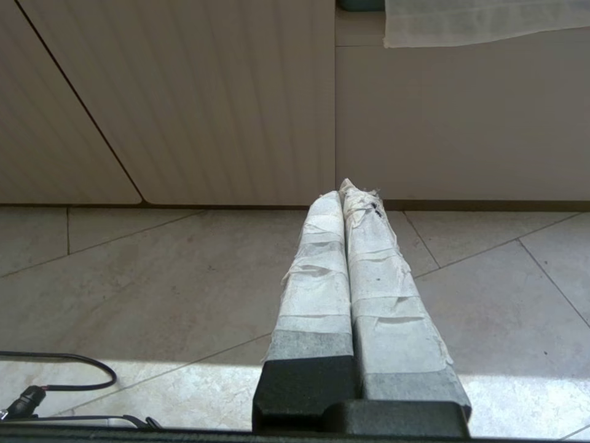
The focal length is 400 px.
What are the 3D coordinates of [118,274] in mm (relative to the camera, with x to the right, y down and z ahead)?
(-379, 113, 858)

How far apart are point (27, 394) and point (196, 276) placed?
361mm

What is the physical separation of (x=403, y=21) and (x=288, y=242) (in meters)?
0.487

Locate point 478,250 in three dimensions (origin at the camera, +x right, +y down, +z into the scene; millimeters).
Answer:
(388, 61, 819)

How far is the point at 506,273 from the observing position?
0.782 meters

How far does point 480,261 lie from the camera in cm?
80.3

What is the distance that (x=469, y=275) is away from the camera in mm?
787

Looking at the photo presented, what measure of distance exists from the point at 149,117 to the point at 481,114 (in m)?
0.565

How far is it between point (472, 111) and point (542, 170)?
226 mm

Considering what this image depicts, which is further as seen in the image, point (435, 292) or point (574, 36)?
point (435, 292)

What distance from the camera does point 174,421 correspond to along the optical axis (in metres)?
0.679

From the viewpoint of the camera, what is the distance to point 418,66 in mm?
586

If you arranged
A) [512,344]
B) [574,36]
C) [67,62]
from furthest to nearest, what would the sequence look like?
1. [512,344]
2. [67,62]
3. [574,36]

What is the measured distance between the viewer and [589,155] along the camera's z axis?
2.303ft

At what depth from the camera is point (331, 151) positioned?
28.49 inches

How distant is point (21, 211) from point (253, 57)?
2.501ft

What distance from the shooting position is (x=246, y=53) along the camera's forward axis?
57.3cm

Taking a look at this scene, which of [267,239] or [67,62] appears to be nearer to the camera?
[67,62]

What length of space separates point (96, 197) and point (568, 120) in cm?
94.6

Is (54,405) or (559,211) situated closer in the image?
(54,405)

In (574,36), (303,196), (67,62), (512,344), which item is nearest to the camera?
(574,36)

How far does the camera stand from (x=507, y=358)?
0.684 meters

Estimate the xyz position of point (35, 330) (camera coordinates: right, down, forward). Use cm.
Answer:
(-51.6, 21.7, 79.7)
